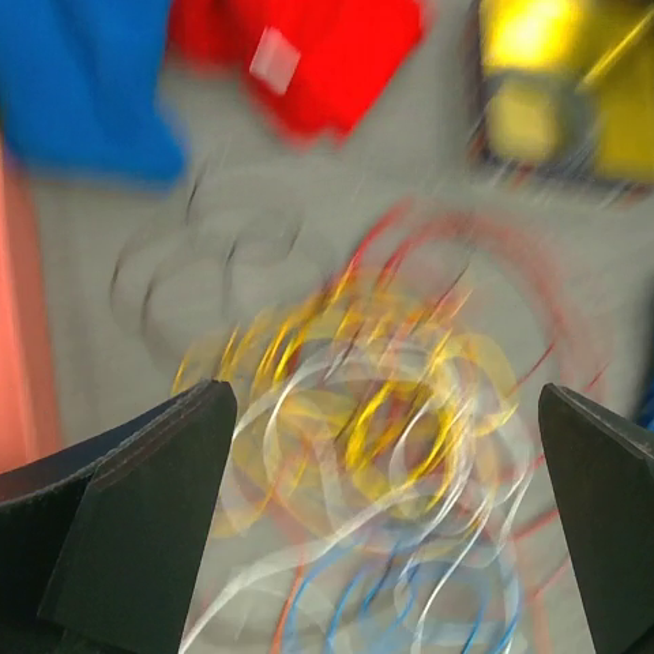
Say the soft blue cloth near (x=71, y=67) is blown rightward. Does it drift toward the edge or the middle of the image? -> the middle
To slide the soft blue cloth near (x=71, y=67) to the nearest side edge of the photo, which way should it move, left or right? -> left
